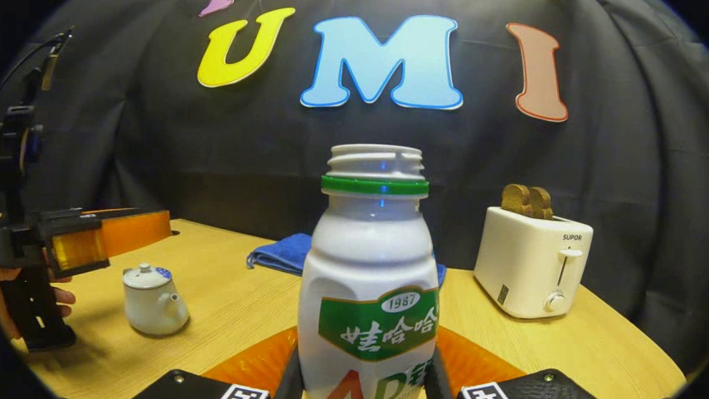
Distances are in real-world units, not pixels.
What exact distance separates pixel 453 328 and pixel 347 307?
283 mm

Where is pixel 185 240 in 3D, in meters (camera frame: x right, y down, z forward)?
(-0.408, 0.105, 0.536)

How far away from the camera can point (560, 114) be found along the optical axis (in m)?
0.431

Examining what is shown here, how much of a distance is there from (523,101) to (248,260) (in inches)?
26.05

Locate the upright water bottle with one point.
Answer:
[367, 296]

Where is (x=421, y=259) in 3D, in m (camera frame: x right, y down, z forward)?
(0.022, 0.023, 0.084)

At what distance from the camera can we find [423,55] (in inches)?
18.79

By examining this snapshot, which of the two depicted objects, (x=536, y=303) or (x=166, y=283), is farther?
(x=536, y=303)

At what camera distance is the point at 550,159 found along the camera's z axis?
45.2 centimetres

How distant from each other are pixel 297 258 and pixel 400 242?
394 millimetres

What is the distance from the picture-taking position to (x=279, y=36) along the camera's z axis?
0.545 m

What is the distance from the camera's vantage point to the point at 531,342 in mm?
226

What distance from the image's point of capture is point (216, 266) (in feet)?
1.367

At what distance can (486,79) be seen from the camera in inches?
18.03

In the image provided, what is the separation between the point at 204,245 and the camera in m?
0.520

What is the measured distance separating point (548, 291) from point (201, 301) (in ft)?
1.537

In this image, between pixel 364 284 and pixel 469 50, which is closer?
pixel 364 284

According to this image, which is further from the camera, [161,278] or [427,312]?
[161,278]
